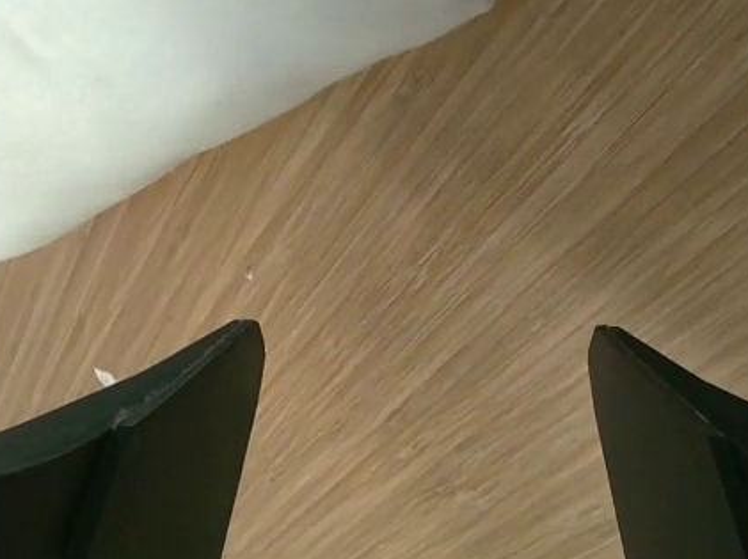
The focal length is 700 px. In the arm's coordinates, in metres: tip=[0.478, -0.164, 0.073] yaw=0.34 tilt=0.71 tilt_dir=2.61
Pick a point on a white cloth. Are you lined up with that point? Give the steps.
White cloth: pixel (98, 2)
Going straight down, the gripper lands at: (518, 258)
Error right in the picture ≈ -0.066 m
Error up in the picture ≈ 0.067 m
Picture right, in the arm's axes = (cos(yaw), sin(yaw)) = (cos(0.34), sin(0.34)) = (0.943, 0.333)
Picture up, in the arm's axes = (-sin(yaw), cos(yaw)) = (-0.333, 0.943)
Move = error right × picture right + error up × picture up = -0.066 × (0.943, 0.333) + 0.067 × (-0.333, 0.943) = (-0.085, 0.041) m
New position = tip + move = (0.478, -0.164) + (-0.085, 0.041) = (0.393, -0.123) m
Distance to move = √((-0.085)² + 0.041²) = 0.094 m
Lined up (within 0.02 m)? 0.094 ≥ 0.02, so no
